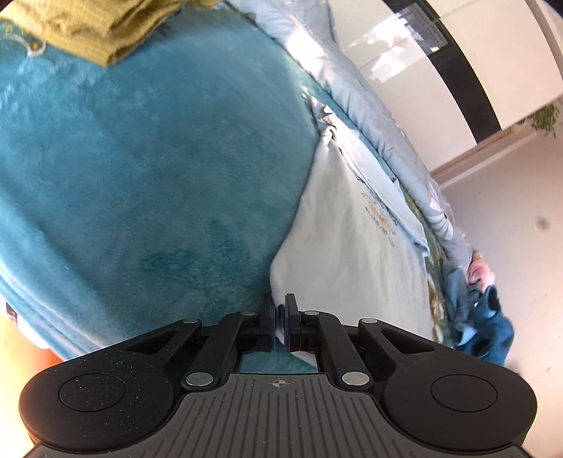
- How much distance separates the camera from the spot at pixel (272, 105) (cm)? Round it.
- Approximately 32 cm.
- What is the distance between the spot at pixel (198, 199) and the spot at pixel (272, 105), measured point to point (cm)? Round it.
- Approximately 22 cm.
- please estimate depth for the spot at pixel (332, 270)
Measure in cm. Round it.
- Approximately 23 cm.
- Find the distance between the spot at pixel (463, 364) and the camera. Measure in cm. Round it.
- Approximately 6 cm.
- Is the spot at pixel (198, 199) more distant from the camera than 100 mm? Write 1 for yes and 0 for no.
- 1
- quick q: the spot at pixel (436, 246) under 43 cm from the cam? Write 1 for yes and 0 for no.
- 0
